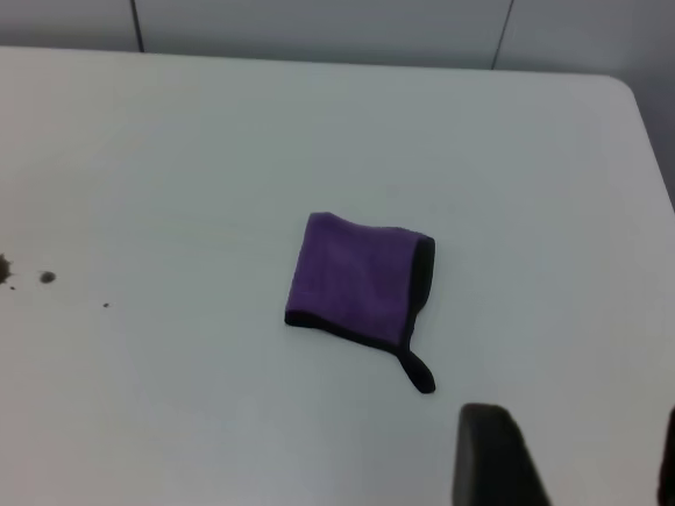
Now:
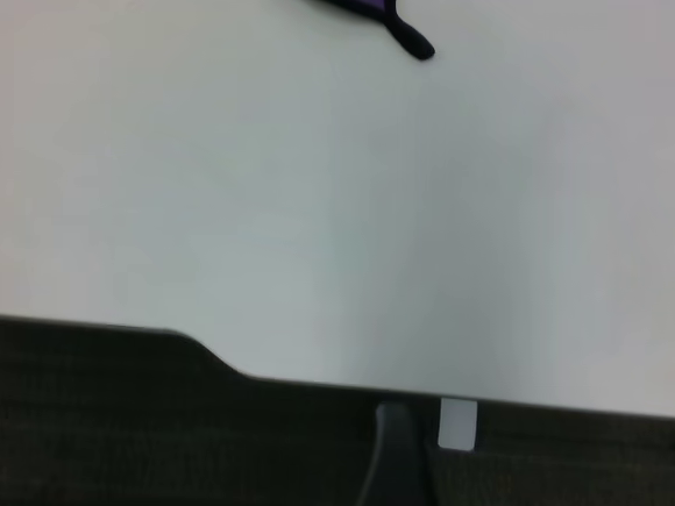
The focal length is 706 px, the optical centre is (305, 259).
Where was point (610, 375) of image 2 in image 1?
out of view
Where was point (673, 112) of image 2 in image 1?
[578, 389]
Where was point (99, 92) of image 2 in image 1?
[74, 389]
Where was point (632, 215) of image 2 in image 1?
[557, 487]
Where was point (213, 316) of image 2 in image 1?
out of view
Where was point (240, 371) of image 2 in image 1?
out of view
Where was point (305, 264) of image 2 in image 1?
out of view
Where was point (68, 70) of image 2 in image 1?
[47, 370]
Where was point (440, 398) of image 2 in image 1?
out of view
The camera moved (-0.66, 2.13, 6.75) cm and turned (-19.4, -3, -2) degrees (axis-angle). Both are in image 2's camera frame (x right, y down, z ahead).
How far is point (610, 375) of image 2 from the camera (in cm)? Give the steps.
In image 1: out of view, so can't triangulate
Depth by eye ~ 44.8 cm
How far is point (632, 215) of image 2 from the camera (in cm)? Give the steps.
In image 1: (557, 487)
Lens distortion: small
With the camera's turn undone = (557, 487) rotated by (19.4, 3, 2) degrees = (582, 251)
Parallax in x = 582 - 632 = -50 px
Pixels from centre = 582 - 305 = 277 px
Depth = (focal length * move right - pixels from centre * move ahead) / parallax = (706 * (-0.66) - 277 * 6.75) / (-50) = (-465.96 - 1869.75) / (-50) = -2335.71 / (-50) = 46.7 cm
